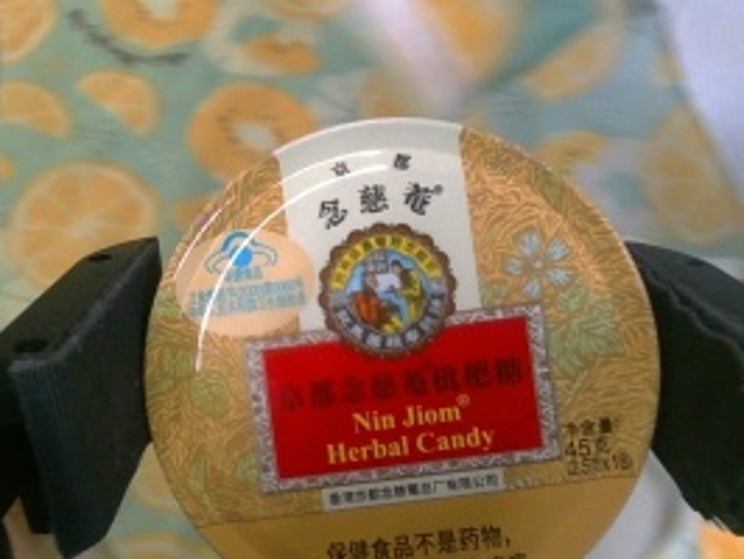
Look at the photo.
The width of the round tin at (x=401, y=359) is 6.4 cm.
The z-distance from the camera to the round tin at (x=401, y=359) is 7.5 cm.
